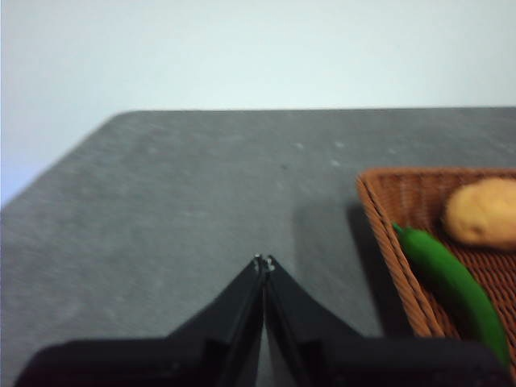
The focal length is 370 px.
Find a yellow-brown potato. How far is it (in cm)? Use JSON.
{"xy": [482, 213], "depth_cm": 31.3}
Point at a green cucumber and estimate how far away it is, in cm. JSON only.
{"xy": [452, 282], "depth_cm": 26.8}
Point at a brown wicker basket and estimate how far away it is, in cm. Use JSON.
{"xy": [388, 233], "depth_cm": 28.1}
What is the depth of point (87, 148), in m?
0.591
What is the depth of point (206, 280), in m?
0.324
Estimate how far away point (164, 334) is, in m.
0.274
